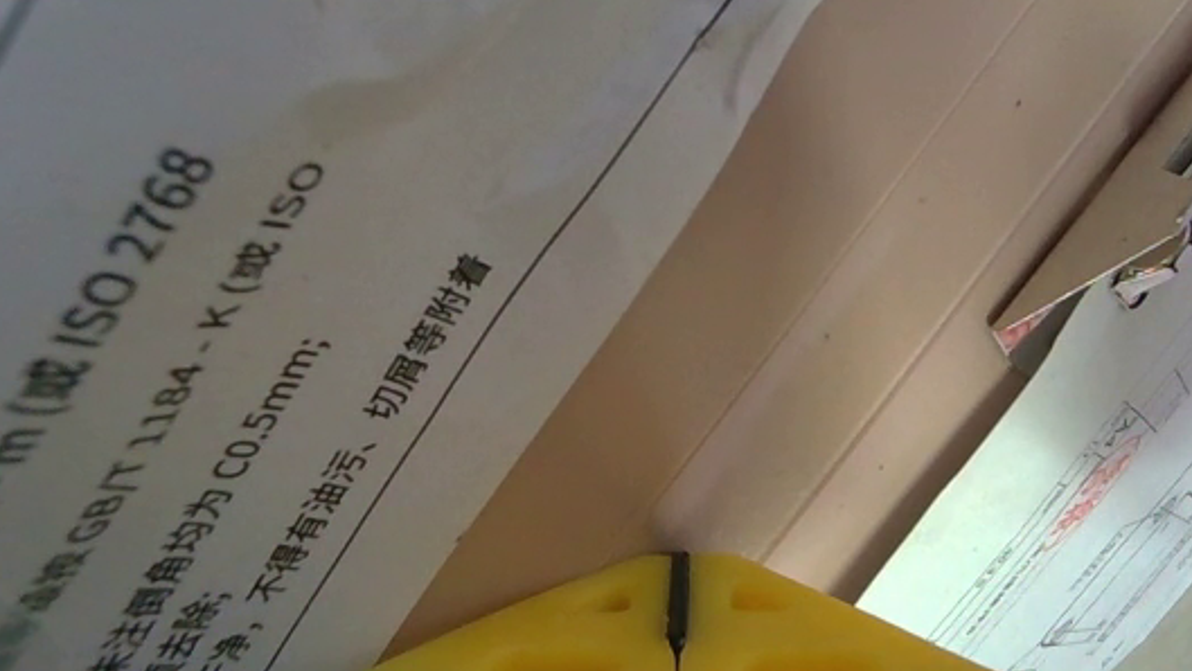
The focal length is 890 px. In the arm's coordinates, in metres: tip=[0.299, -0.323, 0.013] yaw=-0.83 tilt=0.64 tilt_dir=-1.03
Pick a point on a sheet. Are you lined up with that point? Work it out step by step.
Sheet: at (1168, 408)
Spot straight below the gripper: (679, 548)
Error right in the image ≈ 0.104 m
Error up in the image ≈ -0.033 m (measured parallel to the ground, though from here the point appears above the landing spot)
Image right, in the arm's axes = (cos(yaw), sin(yaw)) = (cos(-0.83), sin(-0.83)) = (0.675, -0.738)
Image up, in the arm's axes = (-sin(yaw), cos(yaw)) = (0.738, 0.675)
Move = error right × image right + error up × image up = 0.104 × (0.675, -0.738) + (-0.033) × (0.738, 0.675) = (0.046, -0.099) m
Goal = tip + move = (0.299, -0.323) + (0.046, -0.099) = (0.345, -0.422) m
Distance to move = √(0.046² + (-0.099)²) = 0.109 m
Lined up (within 0.02 m)? 0.109 ≥ 0.02, so no
